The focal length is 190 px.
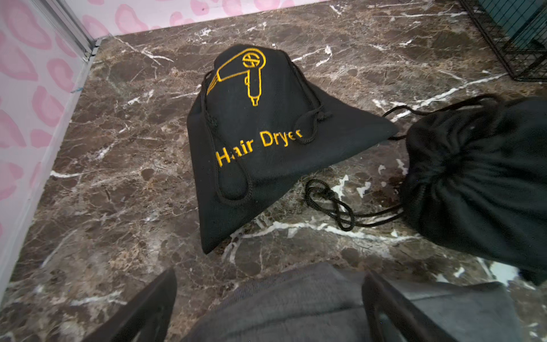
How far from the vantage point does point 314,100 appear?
21.9cm

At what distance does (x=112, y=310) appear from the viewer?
0.582 feet

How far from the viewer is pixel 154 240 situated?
0.204 metres

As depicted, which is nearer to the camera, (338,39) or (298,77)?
(298,77)

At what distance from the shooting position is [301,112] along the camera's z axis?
0.675ft

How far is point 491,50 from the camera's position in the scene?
30.8cm

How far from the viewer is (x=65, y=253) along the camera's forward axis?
0.665 ft

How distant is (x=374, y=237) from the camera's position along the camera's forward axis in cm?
19.3

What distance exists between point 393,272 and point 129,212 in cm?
28.2

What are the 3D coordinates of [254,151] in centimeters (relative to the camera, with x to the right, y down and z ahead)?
(-1.0, -1.5, 15.8)

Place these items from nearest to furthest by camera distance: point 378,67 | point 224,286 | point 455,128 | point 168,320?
1. point 168,320
2. point 455,128
3. point 224,286
4. point 378,67

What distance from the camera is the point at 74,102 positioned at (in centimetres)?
31.5

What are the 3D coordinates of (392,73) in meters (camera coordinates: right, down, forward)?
(0.195, -0.140, 0.296)

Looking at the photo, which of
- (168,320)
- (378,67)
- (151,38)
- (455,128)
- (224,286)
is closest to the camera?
(168,320)

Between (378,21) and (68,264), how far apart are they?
22.50 inches

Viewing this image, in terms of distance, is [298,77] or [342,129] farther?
[298,77]

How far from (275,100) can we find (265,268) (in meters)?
0.152

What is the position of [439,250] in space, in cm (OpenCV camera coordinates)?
(16.8, 7.3, 18.5)

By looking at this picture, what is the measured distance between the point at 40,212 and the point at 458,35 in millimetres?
663

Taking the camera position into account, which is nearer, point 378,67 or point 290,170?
point 290,170

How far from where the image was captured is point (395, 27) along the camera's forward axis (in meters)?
0.350

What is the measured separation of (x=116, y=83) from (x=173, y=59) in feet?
0.331

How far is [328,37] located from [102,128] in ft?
1.302
